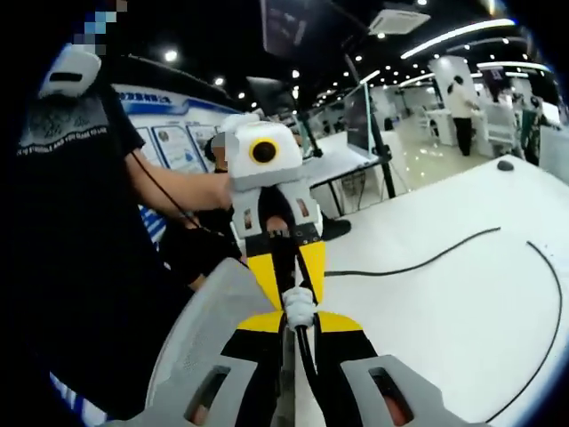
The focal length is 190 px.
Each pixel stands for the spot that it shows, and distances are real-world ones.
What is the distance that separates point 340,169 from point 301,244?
0.486 metres

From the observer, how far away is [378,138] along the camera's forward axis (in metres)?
0.601

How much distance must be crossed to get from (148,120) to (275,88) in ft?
4.568

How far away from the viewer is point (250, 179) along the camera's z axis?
0.496ft

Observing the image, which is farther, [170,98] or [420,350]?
[170,98]

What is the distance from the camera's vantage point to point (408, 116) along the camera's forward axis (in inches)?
158.21

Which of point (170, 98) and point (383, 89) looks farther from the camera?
point (383, 89)

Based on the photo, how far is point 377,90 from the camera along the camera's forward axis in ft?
13.376

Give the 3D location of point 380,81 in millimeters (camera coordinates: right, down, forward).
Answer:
(2645, -4271, 4096)

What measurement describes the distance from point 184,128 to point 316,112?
376.3 centimetres

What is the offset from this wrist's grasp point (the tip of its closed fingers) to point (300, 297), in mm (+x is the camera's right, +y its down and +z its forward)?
(1, -11, -7)

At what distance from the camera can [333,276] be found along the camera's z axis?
1.300ft

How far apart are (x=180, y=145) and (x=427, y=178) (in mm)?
3325

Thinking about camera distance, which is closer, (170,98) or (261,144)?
(261,144)

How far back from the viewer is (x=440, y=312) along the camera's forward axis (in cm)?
20.9

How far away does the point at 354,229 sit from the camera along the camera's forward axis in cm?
52.0

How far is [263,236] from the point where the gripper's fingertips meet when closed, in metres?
0.066

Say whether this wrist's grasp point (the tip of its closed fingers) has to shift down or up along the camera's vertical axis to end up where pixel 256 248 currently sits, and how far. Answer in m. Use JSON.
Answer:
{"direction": "up", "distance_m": 0.039}

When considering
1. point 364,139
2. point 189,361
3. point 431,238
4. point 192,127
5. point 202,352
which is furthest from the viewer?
point 192,127

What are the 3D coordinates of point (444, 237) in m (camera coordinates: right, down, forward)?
(0.354, 0.036, 0.334)

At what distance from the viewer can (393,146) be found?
169.3 cm

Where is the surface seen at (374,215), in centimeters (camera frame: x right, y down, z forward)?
(24.6, -1.7, 53.3)

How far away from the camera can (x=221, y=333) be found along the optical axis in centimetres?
24.1

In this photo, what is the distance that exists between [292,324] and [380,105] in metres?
5.887

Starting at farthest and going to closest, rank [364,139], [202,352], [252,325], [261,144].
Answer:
[364,139] > [202,352] > [261,144] > [252,325]

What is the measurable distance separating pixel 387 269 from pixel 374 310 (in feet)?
0.329

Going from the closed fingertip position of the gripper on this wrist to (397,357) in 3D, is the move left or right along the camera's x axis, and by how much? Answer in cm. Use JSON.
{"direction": "right", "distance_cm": 14.8}
